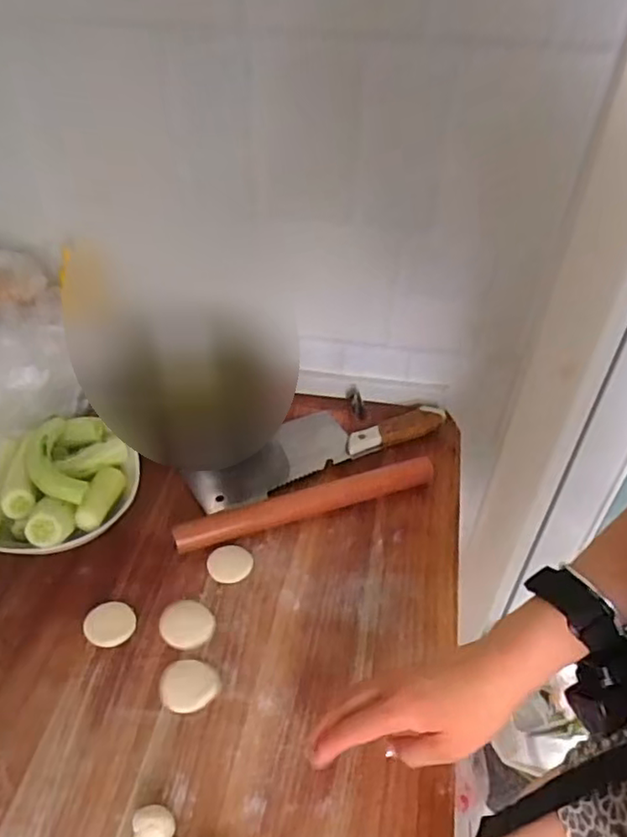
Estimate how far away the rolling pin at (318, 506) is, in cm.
66.4
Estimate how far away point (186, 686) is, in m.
0.53
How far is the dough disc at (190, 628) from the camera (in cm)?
57.2
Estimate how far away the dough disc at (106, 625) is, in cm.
57.1
